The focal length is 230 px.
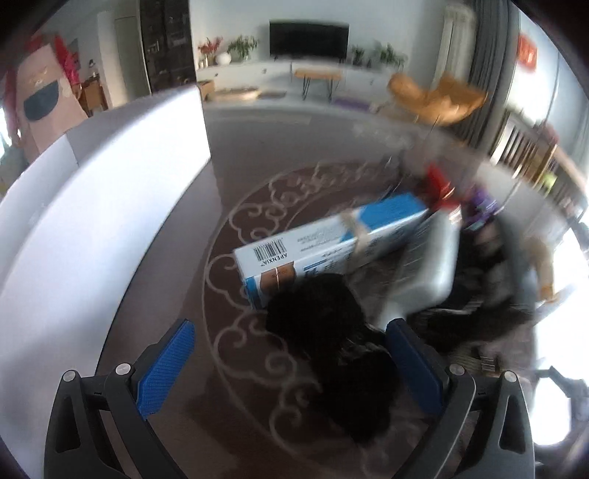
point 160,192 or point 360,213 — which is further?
point 160,192

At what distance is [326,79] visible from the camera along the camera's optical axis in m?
1.950

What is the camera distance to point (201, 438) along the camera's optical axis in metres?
0.099

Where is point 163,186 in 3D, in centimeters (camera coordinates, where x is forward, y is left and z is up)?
(18.8, 12.0, 6.5)

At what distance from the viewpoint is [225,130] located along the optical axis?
13.09 inches

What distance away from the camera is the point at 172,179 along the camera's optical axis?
0.655 ft

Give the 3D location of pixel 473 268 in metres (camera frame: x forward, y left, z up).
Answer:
(0.121, -0.131, -0.010)

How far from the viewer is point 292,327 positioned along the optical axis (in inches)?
4.86

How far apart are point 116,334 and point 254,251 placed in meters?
0.136

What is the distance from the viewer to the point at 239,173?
0.817 feet

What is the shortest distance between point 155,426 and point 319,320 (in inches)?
5.24

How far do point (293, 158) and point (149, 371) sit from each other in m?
0.268

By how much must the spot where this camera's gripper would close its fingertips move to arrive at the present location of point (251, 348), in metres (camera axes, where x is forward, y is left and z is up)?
(0.007, 0.024, -0.026)

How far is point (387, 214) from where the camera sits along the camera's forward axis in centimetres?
14.7

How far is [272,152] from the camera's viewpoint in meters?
0.279

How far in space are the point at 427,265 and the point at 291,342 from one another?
0.321 feet

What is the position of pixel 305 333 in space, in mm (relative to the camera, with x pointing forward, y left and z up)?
(117, -9, -42)

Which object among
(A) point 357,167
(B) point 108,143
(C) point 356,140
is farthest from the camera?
(C) point 356,140

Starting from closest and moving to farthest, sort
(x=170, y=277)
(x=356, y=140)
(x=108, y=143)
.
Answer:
(x=108, y=143) < (x=170, y=277) < (x=356, y=140)

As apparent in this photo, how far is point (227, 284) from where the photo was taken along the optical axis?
16.5 cm

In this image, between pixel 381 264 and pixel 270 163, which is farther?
pixel 270 163

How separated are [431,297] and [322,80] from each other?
2.737 meters

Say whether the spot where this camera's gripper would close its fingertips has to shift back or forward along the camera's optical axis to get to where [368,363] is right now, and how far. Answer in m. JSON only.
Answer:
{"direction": "back", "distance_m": 0.034}

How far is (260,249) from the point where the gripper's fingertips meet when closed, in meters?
0.041

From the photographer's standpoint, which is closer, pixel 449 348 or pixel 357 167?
pixel 449 348

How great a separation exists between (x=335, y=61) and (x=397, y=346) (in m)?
2.934

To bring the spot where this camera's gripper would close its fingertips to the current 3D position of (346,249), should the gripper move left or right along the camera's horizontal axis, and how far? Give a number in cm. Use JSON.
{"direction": "right", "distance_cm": 3.7}
